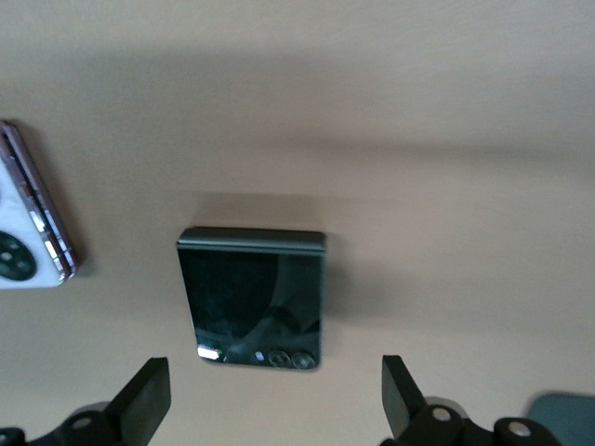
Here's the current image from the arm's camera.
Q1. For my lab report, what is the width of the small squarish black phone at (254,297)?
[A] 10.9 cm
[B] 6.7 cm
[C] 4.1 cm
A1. [B]

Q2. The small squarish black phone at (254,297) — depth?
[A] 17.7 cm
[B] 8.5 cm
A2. [A]

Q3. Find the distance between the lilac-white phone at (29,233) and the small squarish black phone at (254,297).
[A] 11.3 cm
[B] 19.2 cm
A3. [A]

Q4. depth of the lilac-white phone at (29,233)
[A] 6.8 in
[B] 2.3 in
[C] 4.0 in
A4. [A]

